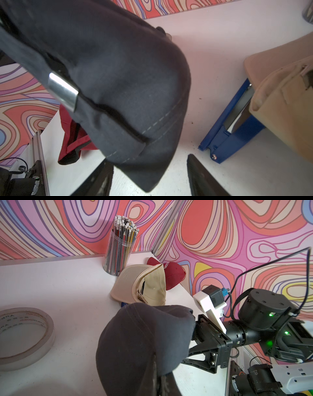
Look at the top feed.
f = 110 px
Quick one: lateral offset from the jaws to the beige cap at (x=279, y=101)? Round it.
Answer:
right 13cm
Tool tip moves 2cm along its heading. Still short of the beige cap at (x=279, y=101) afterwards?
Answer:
yep
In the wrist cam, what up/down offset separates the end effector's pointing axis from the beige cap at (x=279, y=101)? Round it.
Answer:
up 4cm
